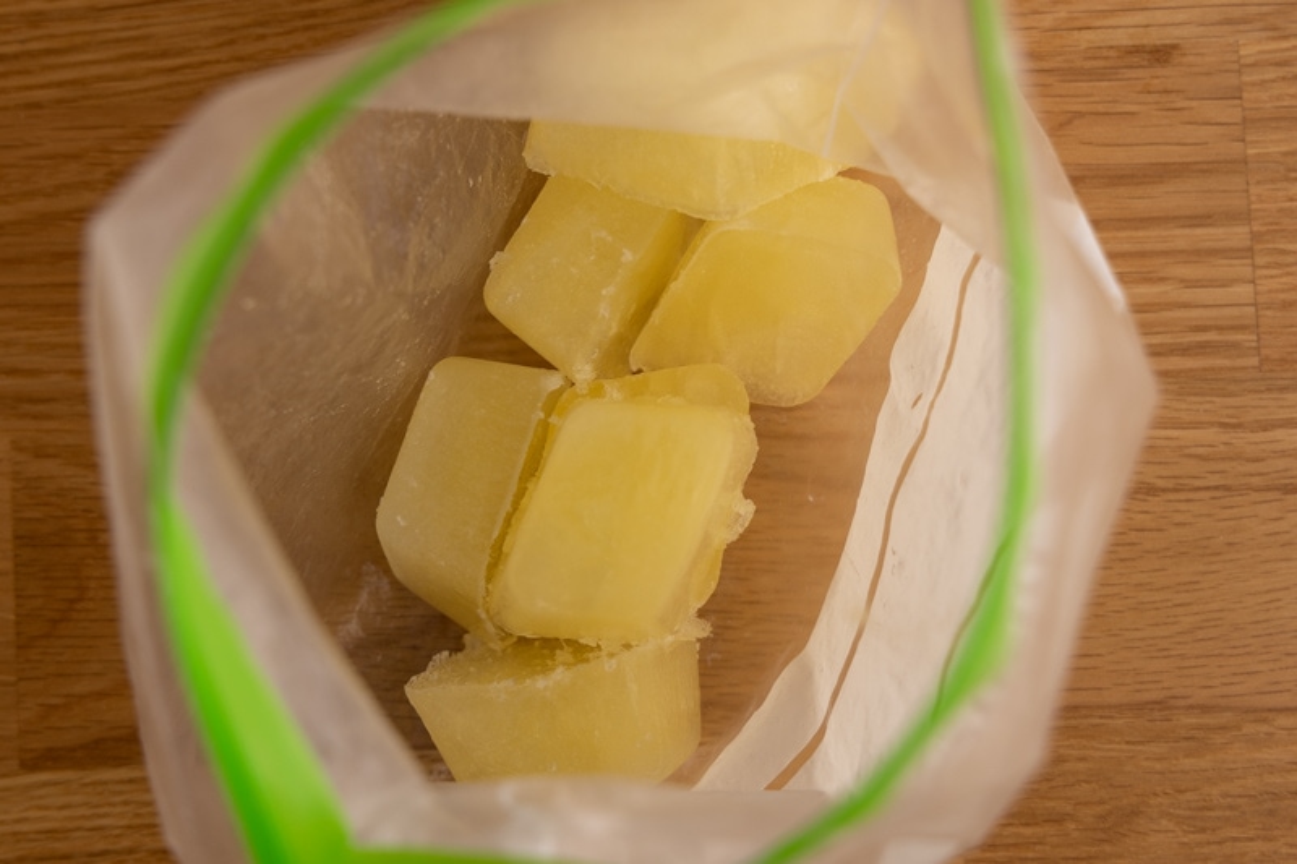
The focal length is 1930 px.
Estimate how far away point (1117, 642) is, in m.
0.281
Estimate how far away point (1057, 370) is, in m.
0.213
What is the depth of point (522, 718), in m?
0.260
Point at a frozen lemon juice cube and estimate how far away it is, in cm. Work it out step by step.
Pixel: (675, 166)
Edges: (526, 149), (837, 172)
Size in pixels = √((837 - 526)² + (172 - 149)²) = 312 px
Actual size ≈ 4.2 cm
Distance = focal length · actual size / size in pixels = 1930 · 4.2 / 312 = 26.0 cm
